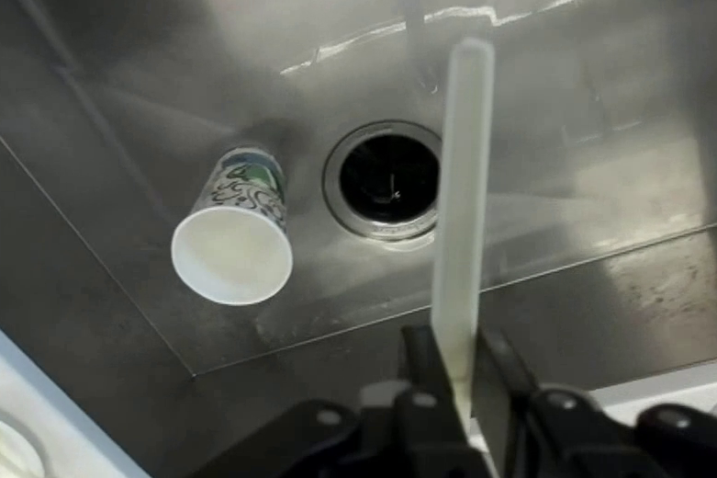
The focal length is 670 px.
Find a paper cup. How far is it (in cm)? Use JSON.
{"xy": [232, 247], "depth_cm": 49.9}
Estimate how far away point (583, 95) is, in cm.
51.9
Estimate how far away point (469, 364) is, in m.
0.167
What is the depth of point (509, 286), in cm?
63.6
